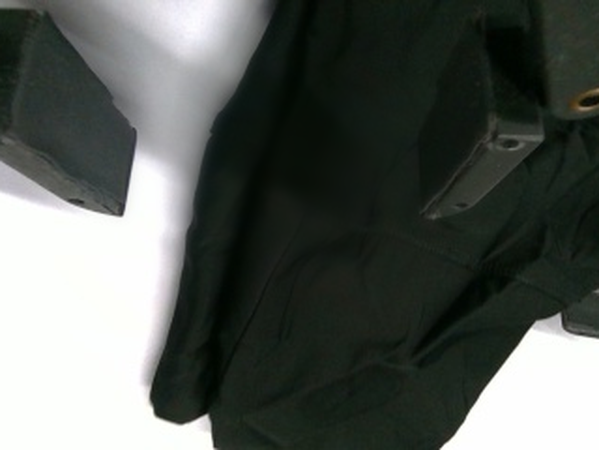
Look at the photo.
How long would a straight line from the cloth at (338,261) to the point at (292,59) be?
Approximately 0.066 m
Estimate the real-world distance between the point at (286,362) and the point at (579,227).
Approximately 0.135 m
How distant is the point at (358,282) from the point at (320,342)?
Approximately 0.026 m
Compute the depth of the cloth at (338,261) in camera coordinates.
Approximately 0.139 m
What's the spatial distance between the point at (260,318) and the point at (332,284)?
Approximately 0.027 m
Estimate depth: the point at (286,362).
Approximately 0.144 m
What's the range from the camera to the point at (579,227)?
Approximately 0.167 m
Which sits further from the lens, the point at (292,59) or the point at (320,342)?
The point at (320,342)
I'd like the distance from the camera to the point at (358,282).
Approximately 0.145 m
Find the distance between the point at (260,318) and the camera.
Approximately 0.135 m
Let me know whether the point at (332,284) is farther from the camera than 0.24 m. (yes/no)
No
